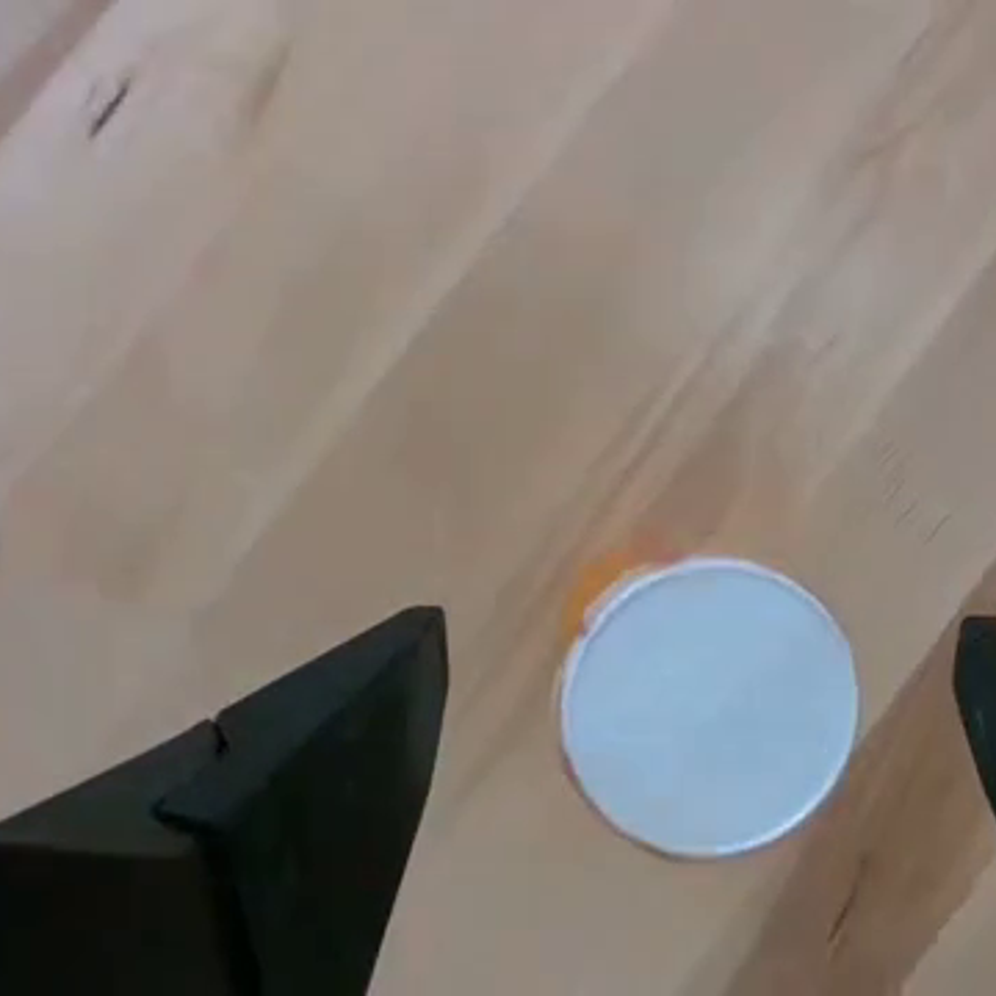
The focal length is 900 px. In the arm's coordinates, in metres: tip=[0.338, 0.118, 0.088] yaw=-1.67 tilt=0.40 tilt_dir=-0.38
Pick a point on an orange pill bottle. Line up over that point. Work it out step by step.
Orange pill bottle: pixel (709, 704)
Spot straight below the gripper: (684, 640)
Offset right in the picture ~ 0.004 m
Offset up in the picture ~ -0.009 m
Picture right, in the arm's axes = (cos(yaw), sin(yaw)) = (cos(-1.67), sin(-1.67)) = (-0.099, -0.995)
Picture up, in the arm's axes = (-sin(yaw), cos(yaw)) = (0.995, -0.099)
Move = offset right * picture right + offset up * picture up = 0.004 * (-0.099, -0.995) + (-0.009) * (0.995, -0.099) = (-0.009, -0.003) m
Goal = tip + move = (0.338, 0.118) + (-0.009, -0.003) = (0.329, 0.115) m
Length of the move = sqrt((-0.009)**2 + (-0.003)**2) = 0.009 m
Lined up before moving (within 0.02 m)? 0.009 < 0.02, so yes
